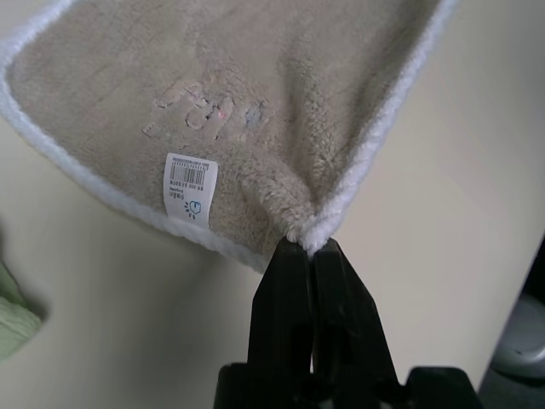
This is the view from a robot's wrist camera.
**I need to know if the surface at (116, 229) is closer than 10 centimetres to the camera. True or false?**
false

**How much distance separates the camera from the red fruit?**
I can't spot any red fruit.

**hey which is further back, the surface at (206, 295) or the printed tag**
the surface at (206, 295)

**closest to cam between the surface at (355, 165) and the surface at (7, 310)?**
the surface at (355, 165)

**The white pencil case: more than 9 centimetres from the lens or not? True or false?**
No white pencil case in view, so I can't say.

